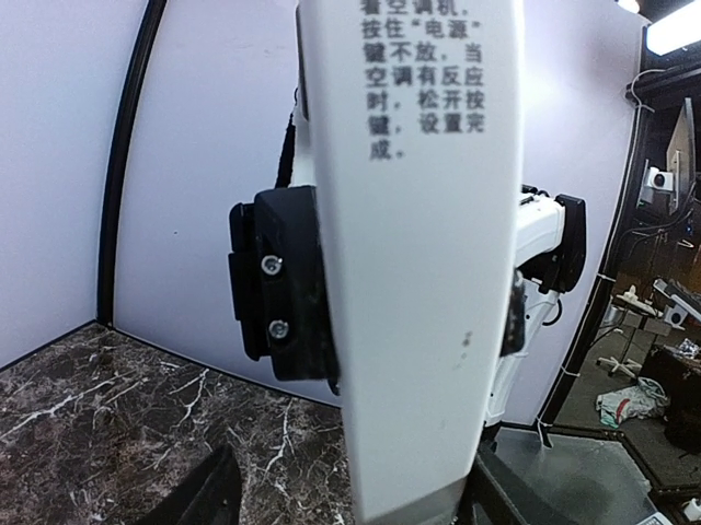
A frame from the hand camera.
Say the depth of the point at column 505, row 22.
0.038 metres
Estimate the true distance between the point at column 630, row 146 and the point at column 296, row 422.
0.810 metres
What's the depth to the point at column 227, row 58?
0.637 metres
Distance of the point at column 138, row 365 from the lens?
0.612 metres
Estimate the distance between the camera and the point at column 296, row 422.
0.592 metres
